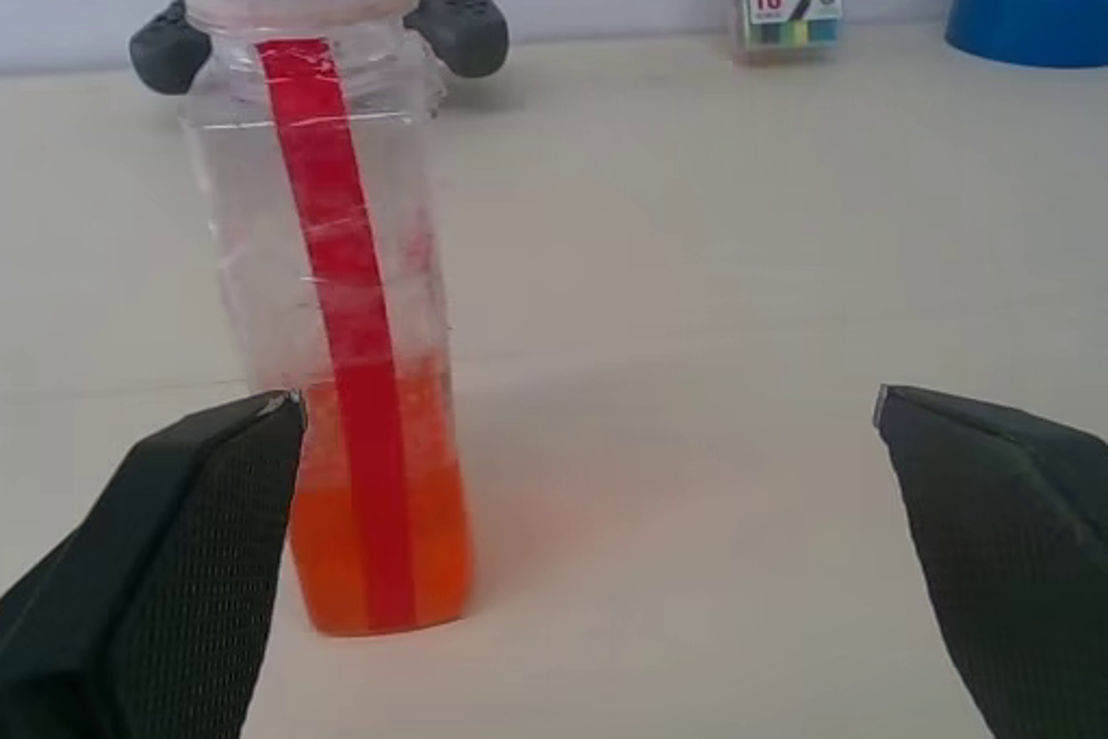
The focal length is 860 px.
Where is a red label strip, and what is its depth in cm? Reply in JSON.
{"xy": [300, 68], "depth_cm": 14.8}
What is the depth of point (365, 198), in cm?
16.0
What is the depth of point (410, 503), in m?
0.19
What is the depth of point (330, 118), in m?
0.15
